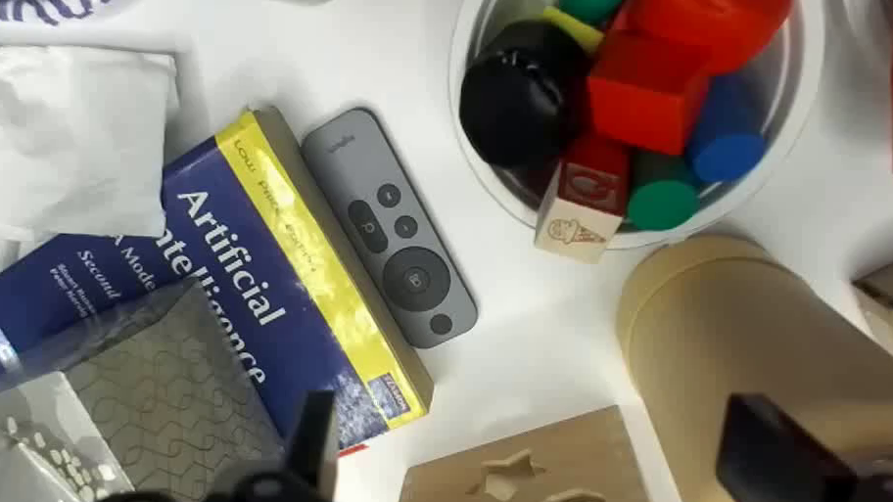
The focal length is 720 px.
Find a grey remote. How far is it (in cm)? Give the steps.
Pixel: (350, 157)
Edge pixels: (330, 122), (452, 336)
Size in the image = √((452 - 330)² + (336 - 122)²) = 246 px
Actual size ≈ 13.8 cm
Distance = focal length × actual size / size in the image = 720 × 13.8 / 246 = 40.4 cm
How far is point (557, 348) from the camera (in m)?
0.421
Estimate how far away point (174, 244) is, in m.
0.384
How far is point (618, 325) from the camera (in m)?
0.400
